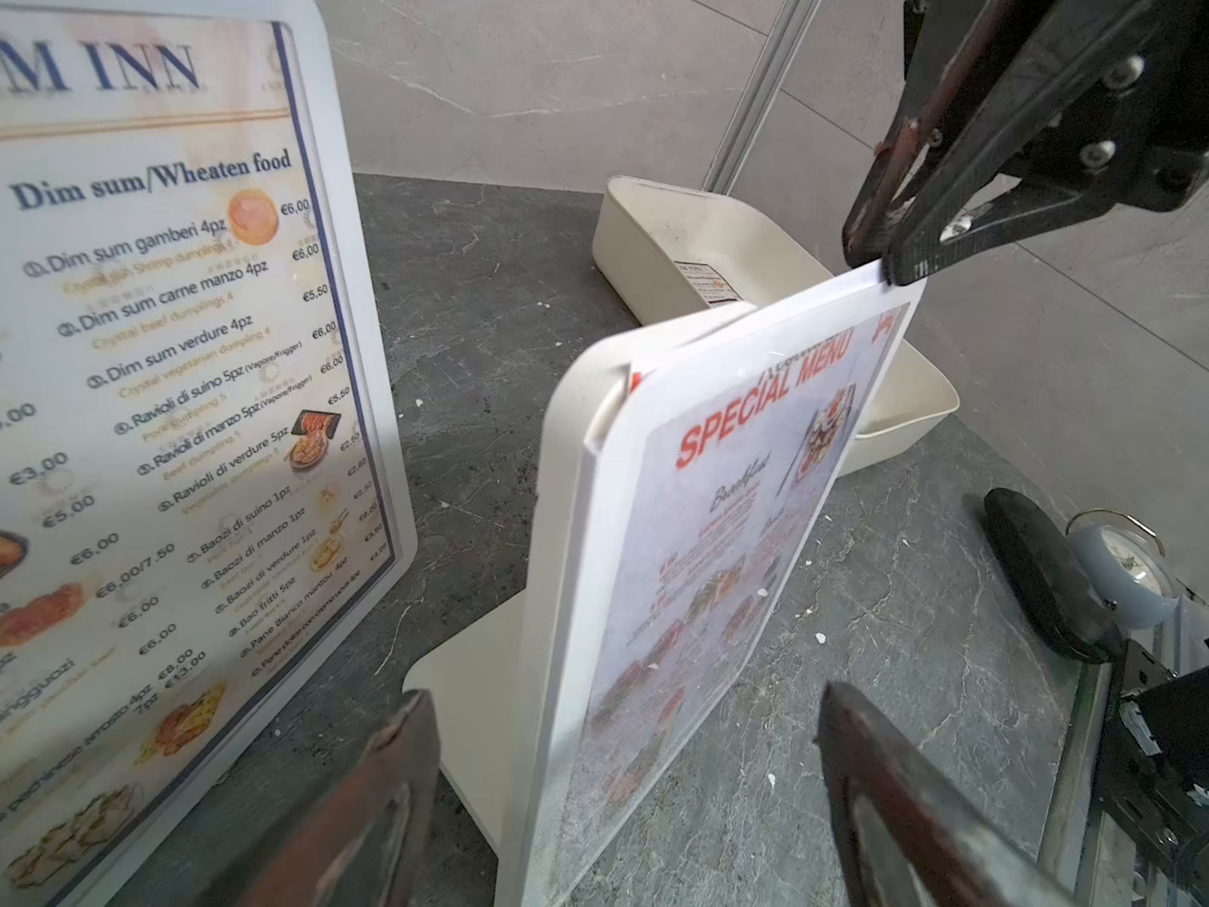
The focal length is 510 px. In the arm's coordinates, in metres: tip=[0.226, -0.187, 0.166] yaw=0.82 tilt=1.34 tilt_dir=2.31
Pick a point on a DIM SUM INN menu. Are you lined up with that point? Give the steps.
DIM SUM INN menu: pixel (138, 354)
Spot straight below the gripper: (561, 802)
Gap right in the image: about -0.123 m
Gap up in the image: about 0.066 m
Image right, in the arm's axes = (cos(yaw), sin(yaw)) = (cos(0.82), sin(0.82)) = (0.682, 0.731)
Image up, in the arm's axes = (-sin(yaw), cos(yaw)) = (-0.731, 0.682)
Move = gap right * image right + gap up * image up = -0.123 * (0.682, 0.731) + 0.066 * (-0.731, 0.682) = (-0.132, -0.045) m
Target = tip + move = (0.226, -0.187) + (-0.132, -0.045) = (0.094, -0.232) m
Length of the move = sqrt((-0.132)^2 + (-0.045)^2) = 0.139 m
Lined up (within 0.02 m)? 0.139 >= 0.02, so no
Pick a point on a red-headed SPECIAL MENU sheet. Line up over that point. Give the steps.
Red-headed SPECIAL MENU sheet: pixel (735, 503)
Spot straight below the gripper: (561, 802)
Gap right in the image: about 0.027 m
Gap up in the image: about 0.051 m
Image right, in the arm's axes = (cos(yaw), sin(yaw)) = (cos(0.82), sin(0.82)) = (0.682, 0.731)
Image up, in the arm's axes = (-sin(yaw), cos(yaw)) = (-0.731, 0.682)
Move = gap right * image right + gap up * image up = 0.027 * (0.682, 0.731) + 0.051 * (-0.731, 0.682) = (-0.019, 0.055) m
Target = tip + move = (0.226, -0.187) + (-0.019, 0.055) = (0.207, -0.132) m
Length of the move = sqrt((-0.019)^2 + 0.055^2) = 0.058 m
Lined up before the move (within 0.02 m)? 0.058 >= 0.02, so no
